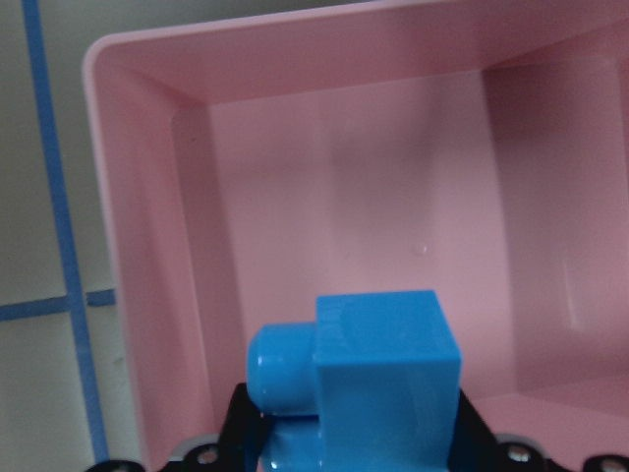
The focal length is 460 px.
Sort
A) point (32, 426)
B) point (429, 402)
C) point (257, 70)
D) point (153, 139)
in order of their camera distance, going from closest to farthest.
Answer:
point (429, 402), point (257, 70), point (153, 139), point (32, 426)

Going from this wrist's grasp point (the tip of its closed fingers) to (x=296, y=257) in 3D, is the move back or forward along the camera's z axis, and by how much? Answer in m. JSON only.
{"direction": "forward", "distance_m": 0.128}

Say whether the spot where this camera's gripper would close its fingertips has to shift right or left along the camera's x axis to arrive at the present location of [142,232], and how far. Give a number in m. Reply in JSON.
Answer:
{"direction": "left", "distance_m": 0.096}

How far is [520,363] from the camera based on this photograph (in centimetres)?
31.1

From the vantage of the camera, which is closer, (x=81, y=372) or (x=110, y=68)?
(x=110, y=68)

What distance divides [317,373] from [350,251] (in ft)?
0.574

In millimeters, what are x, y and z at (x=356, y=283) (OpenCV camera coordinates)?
(25, 29, 293)

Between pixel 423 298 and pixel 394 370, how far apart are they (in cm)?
3.1

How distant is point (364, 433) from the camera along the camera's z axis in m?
0.127

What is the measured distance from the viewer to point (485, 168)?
0.286 m

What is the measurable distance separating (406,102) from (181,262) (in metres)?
0.170

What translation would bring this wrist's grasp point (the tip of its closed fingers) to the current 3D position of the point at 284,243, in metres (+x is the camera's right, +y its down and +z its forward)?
(-0.033, -0.054, 0.127)

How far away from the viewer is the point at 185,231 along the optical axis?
0.918 feet

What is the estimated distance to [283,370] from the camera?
13.2 cm

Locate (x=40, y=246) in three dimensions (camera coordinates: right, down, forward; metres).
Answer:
(-0.188, 0.006, 0.309)

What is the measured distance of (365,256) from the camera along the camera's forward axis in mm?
295

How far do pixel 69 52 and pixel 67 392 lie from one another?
0.749 ft

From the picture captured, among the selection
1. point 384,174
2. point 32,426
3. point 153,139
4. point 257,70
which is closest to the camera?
point 257,70

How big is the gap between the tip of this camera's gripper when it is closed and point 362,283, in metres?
0.137

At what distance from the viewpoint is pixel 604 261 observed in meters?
0.310

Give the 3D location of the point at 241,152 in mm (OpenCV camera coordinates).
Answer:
(-47, -53, 284)

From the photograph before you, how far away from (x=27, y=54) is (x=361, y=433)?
12.61 inches

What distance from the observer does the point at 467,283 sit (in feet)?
1.005

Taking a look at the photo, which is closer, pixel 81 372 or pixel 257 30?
pixel 257 30

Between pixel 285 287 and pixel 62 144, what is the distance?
17.5 centimetres

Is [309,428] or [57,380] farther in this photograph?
[57,380]

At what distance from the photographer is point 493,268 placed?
0.307 m
